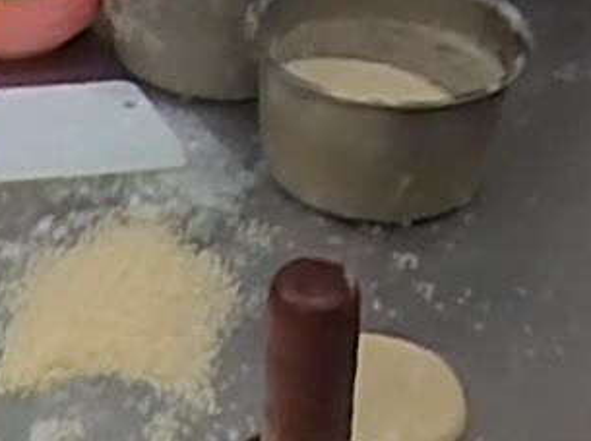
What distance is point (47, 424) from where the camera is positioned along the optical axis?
19.51 inches

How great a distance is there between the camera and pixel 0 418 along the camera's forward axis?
1.635 ft

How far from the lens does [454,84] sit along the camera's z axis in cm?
68.9

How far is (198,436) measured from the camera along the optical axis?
49.8cm

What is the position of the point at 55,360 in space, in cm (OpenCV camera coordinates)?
(-10.0, 5.9, 52.1)

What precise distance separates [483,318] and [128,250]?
0.162 m

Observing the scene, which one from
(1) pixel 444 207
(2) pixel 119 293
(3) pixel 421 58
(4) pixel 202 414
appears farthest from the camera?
(3) pixel 421 58

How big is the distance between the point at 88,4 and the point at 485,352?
30.1 centimetres

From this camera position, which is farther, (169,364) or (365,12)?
(365,12)

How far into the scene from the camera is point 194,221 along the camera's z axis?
60.2 cm

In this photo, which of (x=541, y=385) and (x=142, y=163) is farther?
(x=142, y=163)

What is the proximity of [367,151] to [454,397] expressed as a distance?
0.414 feet

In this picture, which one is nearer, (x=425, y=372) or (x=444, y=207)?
(x=425, y=372)

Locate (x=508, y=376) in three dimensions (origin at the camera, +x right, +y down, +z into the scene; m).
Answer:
(0.089, 0.065, 0.543)

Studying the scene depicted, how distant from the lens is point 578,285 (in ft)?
1.929

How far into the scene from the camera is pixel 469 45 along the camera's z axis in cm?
66.8

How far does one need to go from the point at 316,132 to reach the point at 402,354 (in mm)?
117

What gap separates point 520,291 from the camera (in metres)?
0.579

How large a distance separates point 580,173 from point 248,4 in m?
0.198

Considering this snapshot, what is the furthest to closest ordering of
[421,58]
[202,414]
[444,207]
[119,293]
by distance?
1. [421,58]
2. [444,207]
3. [119,293]
4. [202,414]

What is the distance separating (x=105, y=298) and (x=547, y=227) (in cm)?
22.4

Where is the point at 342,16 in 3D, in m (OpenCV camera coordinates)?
(0.025, -0.110, 0.675)

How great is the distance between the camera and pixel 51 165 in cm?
63.0
